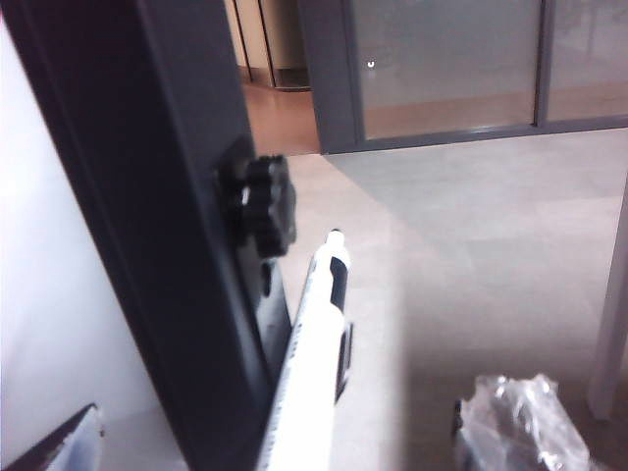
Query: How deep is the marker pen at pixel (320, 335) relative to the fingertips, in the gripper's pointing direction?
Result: approximately 3.4 centimetres
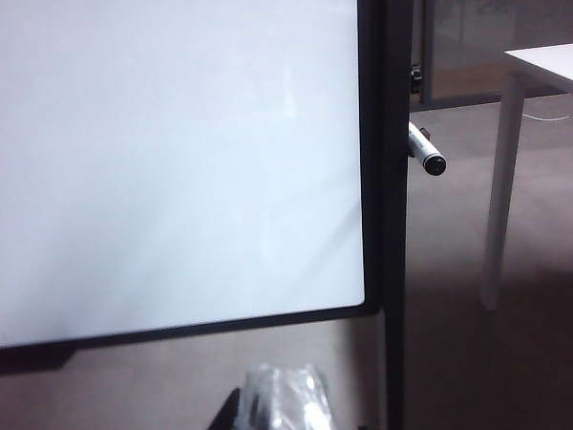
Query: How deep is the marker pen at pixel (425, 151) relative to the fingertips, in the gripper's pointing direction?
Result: approximately 26.9 centimetres
